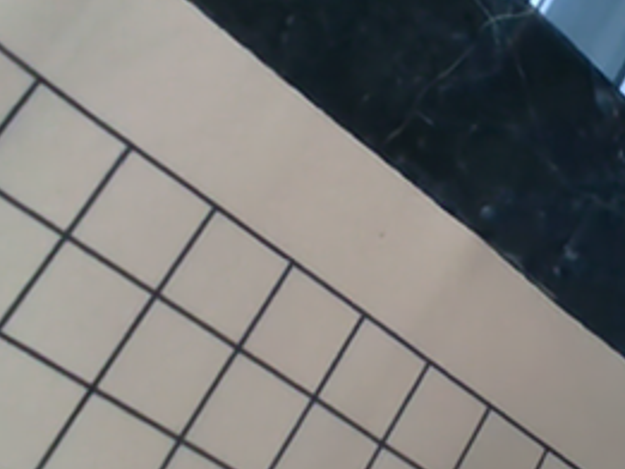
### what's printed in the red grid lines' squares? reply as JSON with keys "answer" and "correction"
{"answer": "nothing, the squares look empty", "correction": "the grid lines are black or dark, not red"}

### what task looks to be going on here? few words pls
Unclear, maybe viewing a gridded board

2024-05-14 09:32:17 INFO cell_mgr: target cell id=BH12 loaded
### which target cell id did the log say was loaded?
The log says target cell BH12 was loaded.

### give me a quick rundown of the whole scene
A beige sheet or board printed with dark grid lines fills the lower left, with a plain border along its edge. Beyond that edge is a dark, marble-like surface with pale veins and specks. A small bluish-grey patch shows in the top right corner.

### distance the grid near (x=41, y=197) and pixel (x=513, y=92)
Answer in a sentence.
The 3D distance between the grid near (x=41, y=197) and pixel (x=513, y=92) comes to 12.3 cm.

